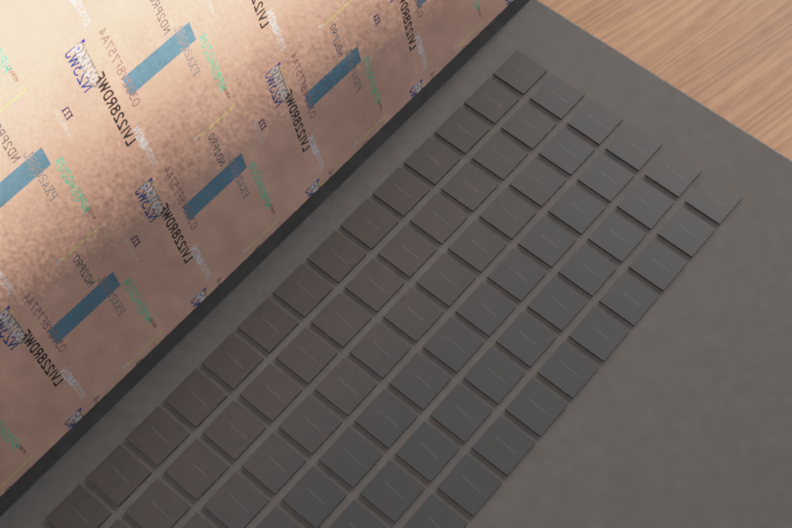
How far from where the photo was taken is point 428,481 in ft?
1.48

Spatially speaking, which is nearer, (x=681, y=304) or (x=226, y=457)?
(x=226, y=457)

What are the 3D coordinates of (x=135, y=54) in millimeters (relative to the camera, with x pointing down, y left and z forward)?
(-63, 79, 393)

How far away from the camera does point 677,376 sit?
46.9 centimetres

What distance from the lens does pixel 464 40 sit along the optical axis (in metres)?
0.53

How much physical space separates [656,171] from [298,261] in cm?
14.5

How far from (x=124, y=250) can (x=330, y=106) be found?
0.10 m

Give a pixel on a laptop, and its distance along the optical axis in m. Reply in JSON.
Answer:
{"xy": [379, 275], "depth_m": 0.488}

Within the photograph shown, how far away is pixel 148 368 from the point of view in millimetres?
469

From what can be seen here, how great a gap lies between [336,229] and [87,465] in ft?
0.42

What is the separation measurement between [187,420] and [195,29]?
0.459ft

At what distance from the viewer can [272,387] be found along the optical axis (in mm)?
466

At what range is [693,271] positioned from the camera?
49.0 centimetres

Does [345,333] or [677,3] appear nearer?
[345,333]

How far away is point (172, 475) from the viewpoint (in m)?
0.45

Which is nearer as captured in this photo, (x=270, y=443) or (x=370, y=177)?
(x=270, y=443)

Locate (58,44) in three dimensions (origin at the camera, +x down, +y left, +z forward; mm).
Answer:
(-62, 96, 369)

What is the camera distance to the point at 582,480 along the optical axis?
45.0cm
